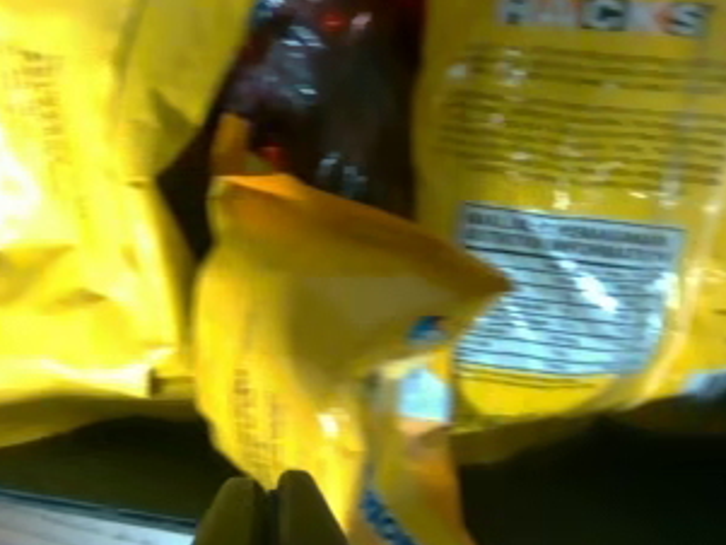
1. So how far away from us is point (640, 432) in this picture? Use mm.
192 mm
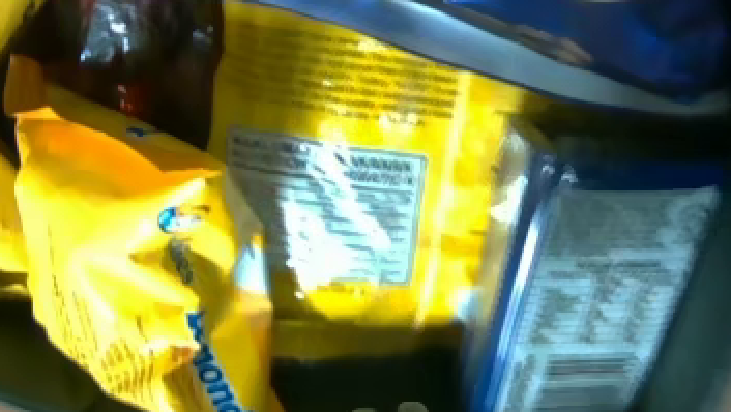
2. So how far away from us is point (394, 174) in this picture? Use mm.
135 mm
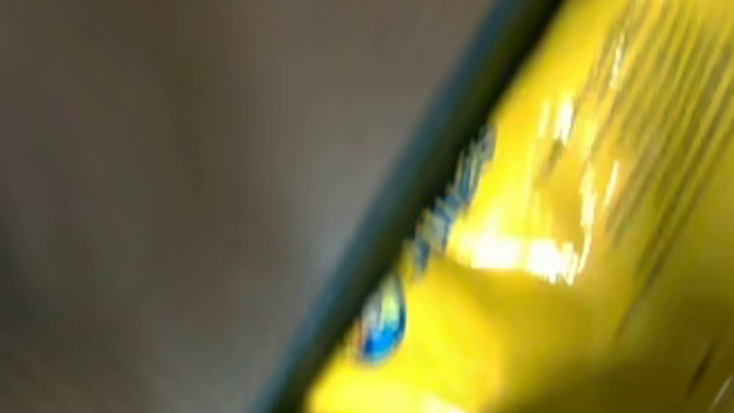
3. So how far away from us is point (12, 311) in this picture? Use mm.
221 mm
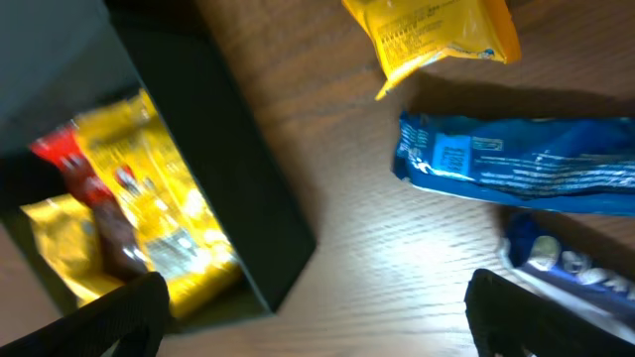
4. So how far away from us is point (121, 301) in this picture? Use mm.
73 mm
